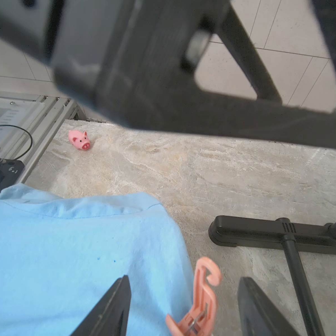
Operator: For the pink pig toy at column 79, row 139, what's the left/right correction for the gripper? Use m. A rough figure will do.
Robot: 0.23 m to the left
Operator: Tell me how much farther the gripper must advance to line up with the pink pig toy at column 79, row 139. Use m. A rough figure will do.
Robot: 0.33 m
